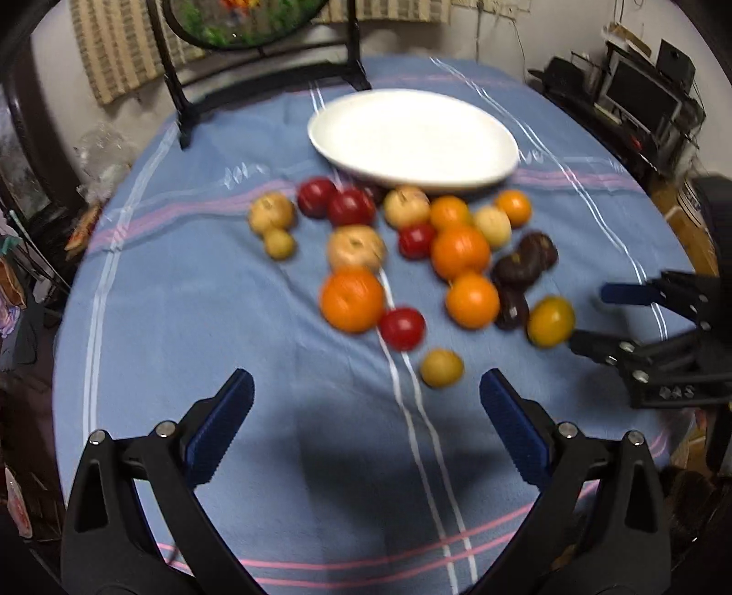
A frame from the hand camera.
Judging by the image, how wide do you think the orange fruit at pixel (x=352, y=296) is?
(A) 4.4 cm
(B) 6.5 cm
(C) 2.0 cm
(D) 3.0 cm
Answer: (A)
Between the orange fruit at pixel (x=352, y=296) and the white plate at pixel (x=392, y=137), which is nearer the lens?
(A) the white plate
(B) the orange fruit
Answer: (B)
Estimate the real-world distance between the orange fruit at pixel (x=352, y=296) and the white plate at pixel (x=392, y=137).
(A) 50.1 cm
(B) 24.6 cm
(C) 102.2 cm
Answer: (B)
